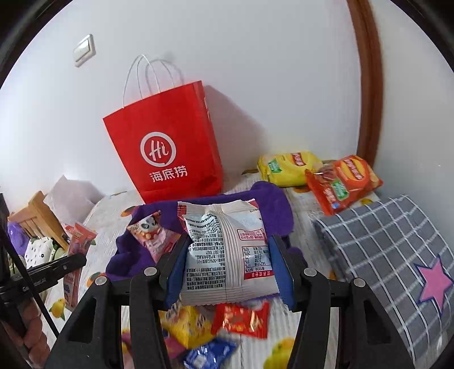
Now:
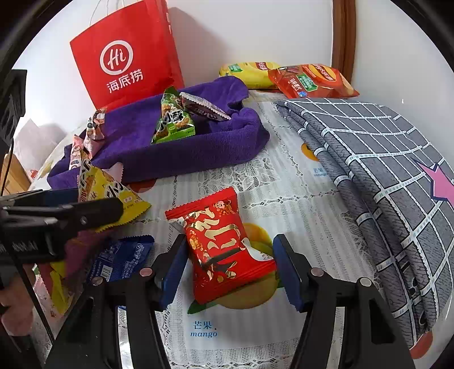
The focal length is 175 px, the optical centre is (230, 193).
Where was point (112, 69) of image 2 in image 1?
[154, 160]
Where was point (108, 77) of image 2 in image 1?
[151, 167]
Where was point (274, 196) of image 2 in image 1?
hidden
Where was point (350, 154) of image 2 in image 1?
hidden
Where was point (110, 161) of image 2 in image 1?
hidden
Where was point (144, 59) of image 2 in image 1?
[188, 156]
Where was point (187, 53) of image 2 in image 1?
[225, 140]
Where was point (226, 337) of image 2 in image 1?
out of view
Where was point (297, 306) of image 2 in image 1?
on the gripper
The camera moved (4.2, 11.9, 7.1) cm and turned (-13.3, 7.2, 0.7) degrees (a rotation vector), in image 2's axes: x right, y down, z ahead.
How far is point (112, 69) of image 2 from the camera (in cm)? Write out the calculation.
Same point in image 1: (154, 160)
Lens distortion: too large to triangulate
Estimated depth ≈ 23.8 cm
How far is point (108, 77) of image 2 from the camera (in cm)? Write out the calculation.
Same point in image 1: (151, 167)
Lens distortion: too large to triangulate
Estimated depth ≈ 25.1 cm
